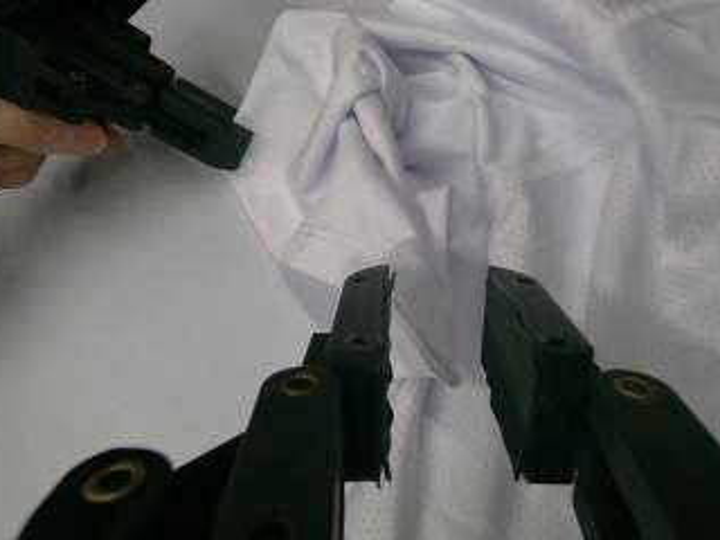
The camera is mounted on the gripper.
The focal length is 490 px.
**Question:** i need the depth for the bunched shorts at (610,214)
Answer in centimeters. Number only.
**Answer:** 14.8

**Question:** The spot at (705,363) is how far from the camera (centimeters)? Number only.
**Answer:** 12.1

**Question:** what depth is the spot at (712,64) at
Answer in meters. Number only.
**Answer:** 0.154

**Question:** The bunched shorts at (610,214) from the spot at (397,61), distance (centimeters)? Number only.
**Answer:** 11.1

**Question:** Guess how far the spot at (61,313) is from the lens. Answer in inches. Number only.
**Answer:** 9.7

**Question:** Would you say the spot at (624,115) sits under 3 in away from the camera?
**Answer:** No

